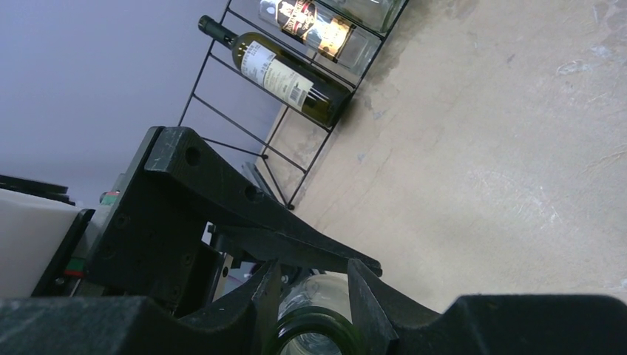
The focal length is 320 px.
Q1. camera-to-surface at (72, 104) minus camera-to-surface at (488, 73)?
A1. It's 0.266 metres deeper.

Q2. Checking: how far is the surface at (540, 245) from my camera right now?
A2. Approximately 0.287 metres.

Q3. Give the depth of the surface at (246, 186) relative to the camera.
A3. Depth: 0.143 metres.

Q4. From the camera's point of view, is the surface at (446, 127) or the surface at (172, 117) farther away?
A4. It would be the surface at (172, 117).

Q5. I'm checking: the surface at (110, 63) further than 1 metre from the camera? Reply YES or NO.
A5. NO

